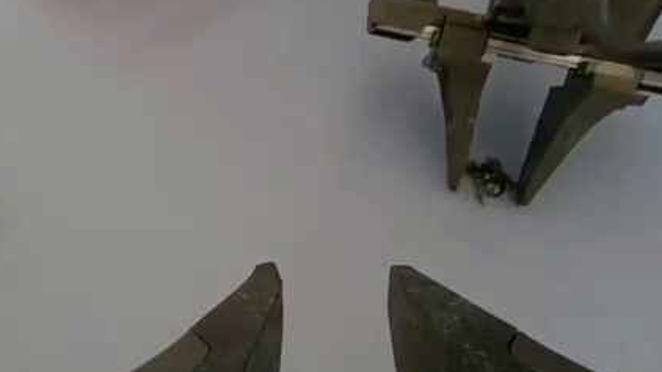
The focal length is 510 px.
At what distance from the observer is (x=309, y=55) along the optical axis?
351 mm

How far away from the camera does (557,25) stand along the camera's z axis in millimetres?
254

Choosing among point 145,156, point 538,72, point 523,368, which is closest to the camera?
point 523,368

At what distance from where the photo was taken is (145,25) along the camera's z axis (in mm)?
354

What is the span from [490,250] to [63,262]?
0.240m

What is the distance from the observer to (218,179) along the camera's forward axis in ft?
0.986

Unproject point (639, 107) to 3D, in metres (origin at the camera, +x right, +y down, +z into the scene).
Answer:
(0.197, -0.050, 0.351)

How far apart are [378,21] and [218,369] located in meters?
0.236

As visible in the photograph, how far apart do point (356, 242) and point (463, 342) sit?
0.219 metres

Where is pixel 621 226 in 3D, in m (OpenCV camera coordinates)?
(0.165, 0.024, 0.309)

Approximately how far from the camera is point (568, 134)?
0.284 m

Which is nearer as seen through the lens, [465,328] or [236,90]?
[465,328]

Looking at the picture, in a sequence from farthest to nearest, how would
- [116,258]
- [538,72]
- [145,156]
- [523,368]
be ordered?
[538,72] → [145,156] → [116,258] → [523,368]

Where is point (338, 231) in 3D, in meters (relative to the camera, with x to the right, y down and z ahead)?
(0.003, 0.026, 0.292)

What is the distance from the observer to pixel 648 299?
0.290 m

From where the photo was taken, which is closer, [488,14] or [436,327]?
[436,327]

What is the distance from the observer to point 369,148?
0.320 metres

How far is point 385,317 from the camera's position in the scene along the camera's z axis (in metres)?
0.271

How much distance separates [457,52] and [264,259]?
0.149 metres

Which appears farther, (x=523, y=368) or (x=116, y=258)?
(x=116, y=258)

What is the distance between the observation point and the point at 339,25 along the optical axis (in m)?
0.367

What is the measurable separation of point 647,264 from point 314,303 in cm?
18.6

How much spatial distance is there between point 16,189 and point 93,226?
5.7cm
